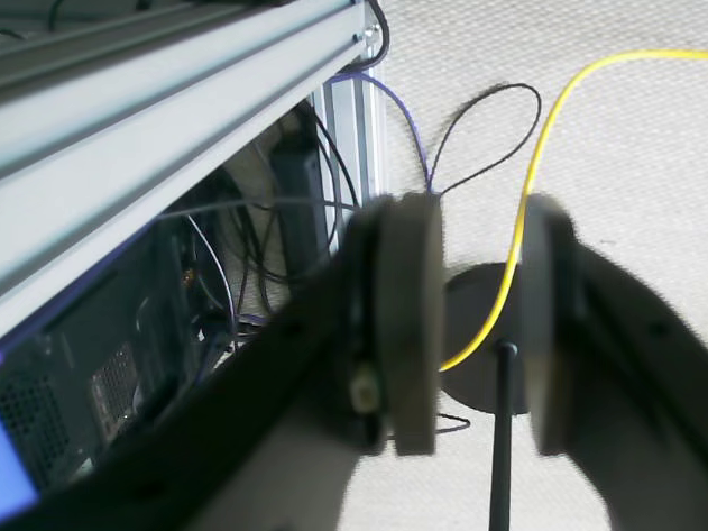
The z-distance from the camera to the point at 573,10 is 56.8 centimeters.
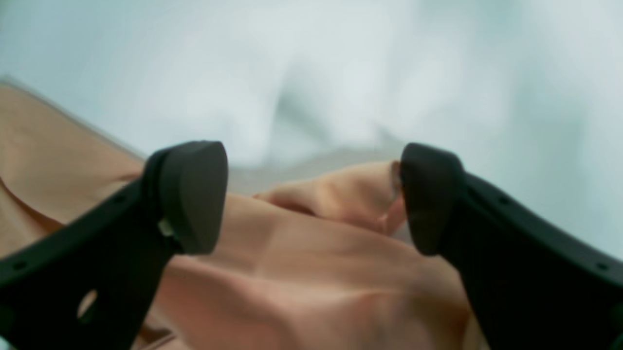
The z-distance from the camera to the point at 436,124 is 14.4 centimeters.
